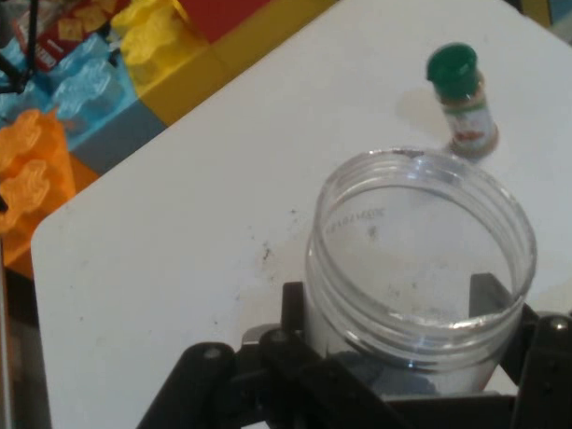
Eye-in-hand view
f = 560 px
Pick the nearer of the white table at (192, 229) and the green-capped spice bottle at (464, 101).
Answer: green-capped spice bottle
how much further back is the point at (273, 16) compared to the point at (303, 142)
Report lengths in cm. Just the number.
Answer: 34.1
depth check: the point at (286, 215) vs the point at (341, 397), which is farther
Answer: point at (286, 215)
How much distance separates the camera from the point at (339, 142) (cm)? Just the number.
Answer: 55.7
Need depth of the point at (538, 64) from the camera. Report lengths in cm. Just the number.
Answer: 49.8
From where this photo was taken, how far away is the point at (158, 34) (cm)? Just the number.
Answer: 95.1
